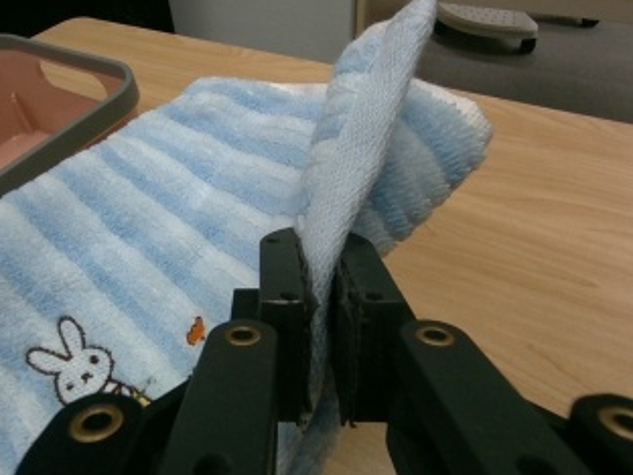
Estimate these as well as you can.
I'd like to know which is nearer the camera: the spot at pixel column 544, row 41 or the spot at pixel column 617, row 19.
the spot at pixel column 617, row 19
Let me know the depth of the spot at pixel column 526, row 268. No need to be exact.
27 centimetres
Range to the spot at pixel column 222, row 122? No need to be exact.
18 centimetres
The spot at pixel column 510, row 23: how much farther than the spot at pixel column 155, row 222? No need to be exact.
144 centimetres
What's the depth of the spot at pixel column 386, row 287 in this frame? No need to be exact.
8 centimetres
